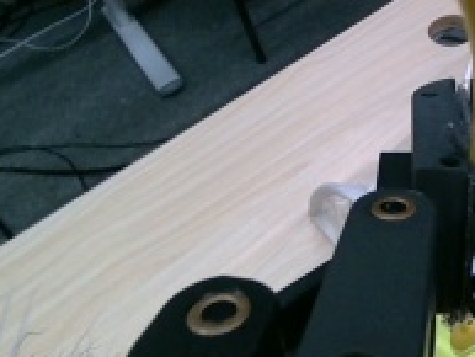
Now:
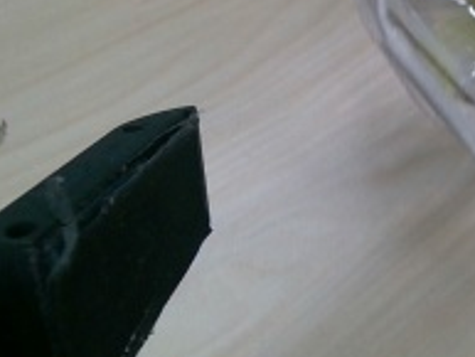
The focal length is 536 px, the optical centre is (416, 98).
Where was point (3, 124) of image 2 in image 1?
out of view
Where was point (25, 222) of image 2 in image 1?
on the gripper
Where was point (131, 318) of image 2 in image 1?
on the gripper
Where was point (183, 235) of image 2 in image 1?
on the gripper
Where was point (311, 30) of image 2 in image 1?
hidden
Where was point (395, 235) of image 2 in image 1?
out of view
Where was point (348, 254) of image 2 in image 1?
out of view
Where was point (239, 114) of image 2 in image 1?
out of view
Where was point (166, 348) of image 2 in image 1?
out of view
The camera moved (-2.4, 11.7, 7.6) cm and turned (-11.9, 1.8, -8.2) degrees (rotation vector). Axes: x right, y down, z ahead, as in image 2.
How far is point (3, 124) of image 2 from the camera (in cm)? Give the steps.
In image 1: out of view, so can't triangulate
Depth by eye ≈ 27.3 cm
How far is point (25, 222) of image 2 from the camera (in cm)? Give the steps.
In image 1: it moves with the camera, so can't triangulate
Depth by eye ≈ 5.9 cm
